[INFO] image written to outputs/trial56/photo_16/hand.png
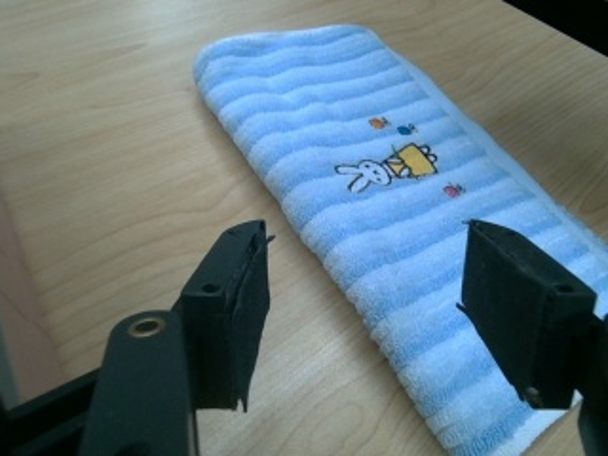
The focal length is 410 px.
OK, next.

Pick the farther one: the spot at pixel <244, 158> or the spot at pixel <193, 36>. The spot at pixel <193, 36>
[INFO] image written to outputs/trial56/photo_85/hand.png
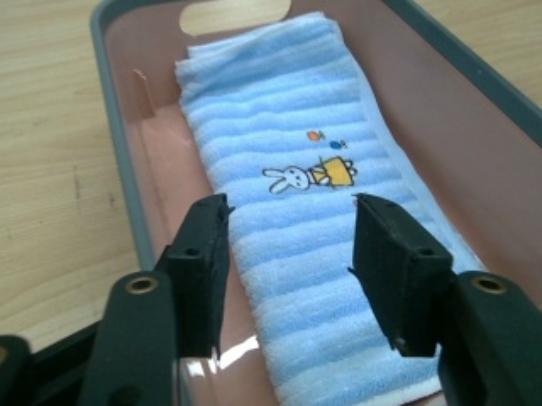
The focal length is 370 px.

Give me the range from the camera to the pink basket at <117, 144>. 15 centimeters
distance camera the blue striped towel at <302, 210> 22 centimeters
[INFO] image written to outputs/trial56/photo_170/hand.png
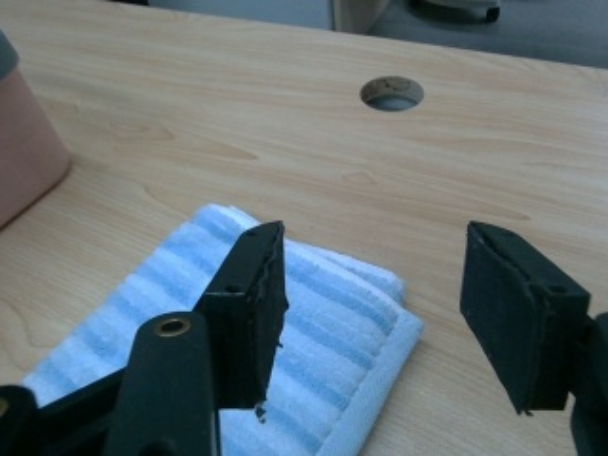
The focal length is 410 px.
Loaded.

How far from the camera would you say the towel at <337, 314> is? 18 centimeters
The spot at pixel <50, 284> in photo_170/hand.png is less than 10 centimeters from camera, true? No
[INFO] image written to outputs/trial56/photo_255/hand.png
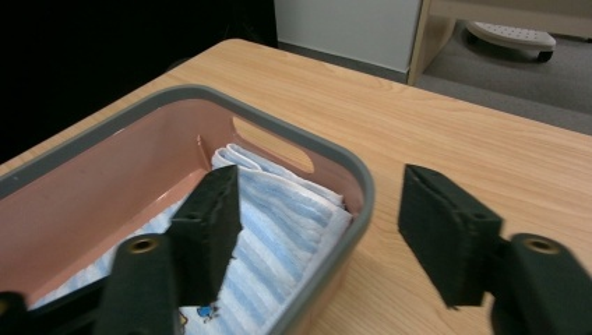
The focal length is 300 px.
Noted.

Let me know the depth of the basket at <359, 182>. 16 centimeters
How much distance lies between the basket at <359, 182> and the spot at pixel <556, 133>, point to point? 26 centimeters
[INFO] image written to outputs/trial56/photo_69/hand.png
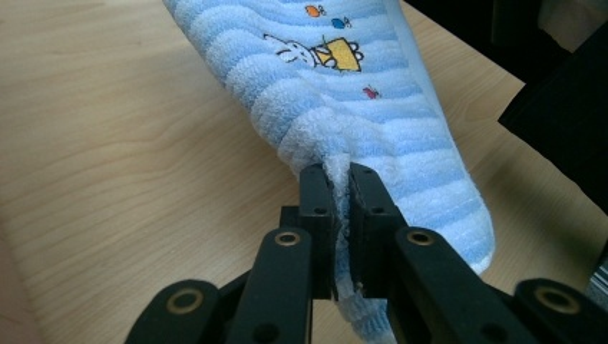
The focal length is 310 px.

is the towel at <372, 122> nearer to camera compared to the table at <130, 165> Yes
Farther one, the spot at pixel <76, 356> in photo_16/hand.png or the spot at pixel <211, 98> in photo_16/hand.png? The spot at pixel <211, 98> in photo_16/hand.png
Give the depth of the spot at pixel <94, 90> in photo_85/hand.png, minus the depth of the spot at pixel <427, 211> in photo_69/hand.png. 16 centimeters
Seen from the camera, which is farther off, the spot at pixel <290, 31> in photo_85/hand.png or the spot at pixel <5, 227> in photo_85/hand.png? The spot at pixel <290, 31> in photo_85/hand.png
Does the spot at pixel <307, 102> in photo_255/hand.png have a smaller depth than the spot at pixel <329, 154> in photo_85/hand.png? No
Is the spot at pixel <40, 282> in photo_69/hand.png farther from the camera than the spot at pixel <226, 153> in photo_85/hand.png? No
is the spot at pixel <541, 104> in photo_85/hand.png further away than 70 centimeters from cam No
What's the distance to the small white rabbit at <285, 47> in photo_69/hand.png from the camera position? 16 centimeters
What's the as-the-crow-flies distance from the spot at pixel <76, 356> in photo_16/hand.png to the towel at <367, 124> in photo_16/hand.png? 18 centimeters
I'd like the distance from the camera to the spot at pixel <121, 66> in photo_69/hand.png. 23 centimeters
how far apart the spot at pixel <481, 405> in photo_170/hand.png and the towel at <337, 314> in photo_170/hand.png 7 centimeters
